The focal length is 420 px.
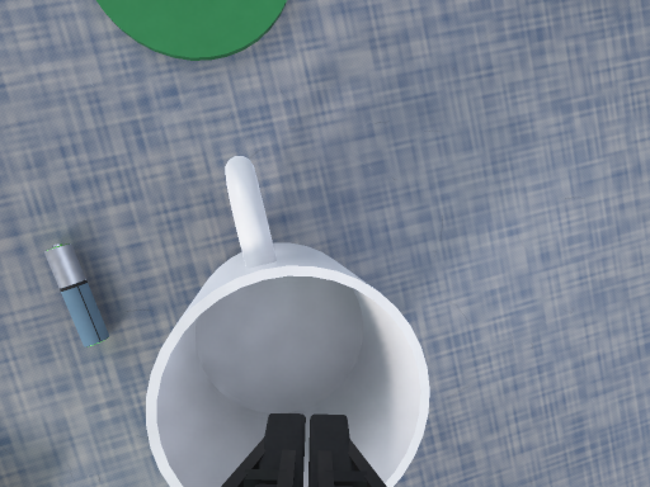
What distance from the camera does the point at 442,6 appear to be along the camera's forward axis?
20.0cm

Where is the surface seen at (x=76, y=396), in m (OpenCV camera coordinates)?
(-0.112, 0.069, 0.190)

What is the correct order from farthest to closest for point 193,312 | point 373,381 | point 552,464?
1. point 552,464
2. point 373,381
3. point 193,312

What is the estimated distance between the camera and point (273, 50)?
190 millimetres

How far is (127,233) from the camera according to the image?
187 millimetres

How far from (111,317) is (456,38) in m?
0.207

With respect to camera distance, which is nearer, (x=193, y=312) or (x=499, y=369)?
(x=193, y=312)

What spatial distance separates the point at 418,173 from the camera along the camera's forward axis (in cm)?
20.5

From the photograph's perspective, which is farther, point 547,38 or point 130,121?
point 547,38

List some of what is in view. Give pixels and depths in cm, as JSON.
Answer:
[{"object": "battery", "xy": [76, 294], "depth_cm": 17.6}, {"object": "mug", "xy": [282, 358], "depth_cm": 19.9}]

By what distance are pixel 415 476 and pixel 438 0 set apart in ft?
0.779

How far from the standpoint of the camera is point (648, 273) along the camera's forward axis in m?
0.230

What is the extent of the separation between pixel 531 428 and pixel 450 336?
0.071 m

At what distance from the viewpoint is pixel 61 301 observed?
185 mm

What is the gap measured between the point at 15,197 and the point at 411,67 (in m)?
0.185

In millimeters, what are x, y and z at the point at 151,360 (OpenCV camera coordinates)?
(-80, 54, 193)

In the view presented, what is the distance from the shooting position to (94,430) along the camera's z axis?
192 mm

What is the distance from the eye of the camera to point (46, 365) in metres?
0.187
